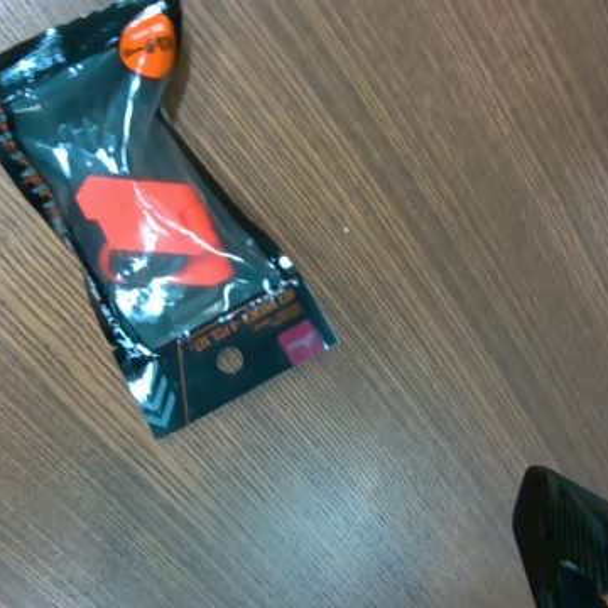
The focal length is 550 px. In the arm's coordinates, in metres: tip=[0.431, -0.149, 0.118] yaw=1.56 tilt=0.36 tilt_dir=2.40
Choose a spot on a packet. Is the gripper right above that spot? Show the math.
Packet: pixel (213, 321)
Going straight down, the gripper lands at: (166, 337)
Error right in the picture ≈ 0.018 m
Error up in the picture ≈ 0.005 m
Picture right, in the arm's axes = (cos(yaw), sin(yaw)) = (cos(1.56), sin(1.56)) = (0.011, 1.000)
Picture up, in the arm's axes = (-sin(yaw), cos(yaw)) = (-1.000, 0.011)
Move = error right * picture right + error up * picture up = 0.018 * (0.011, 1.000) + 0.005 * (-1.000, 0.011) = (-0.005, 0.018) m
Goal = tip + move = (0.431, -0.149) + (-0.005, 0.018) = (0.426, -0.131) m
Distance to move = sqrt((-0.005)^2 + 0.018^2) = 0.019 m
Lined up (within 0.02 m)? 0.019 < 0.02, so yes
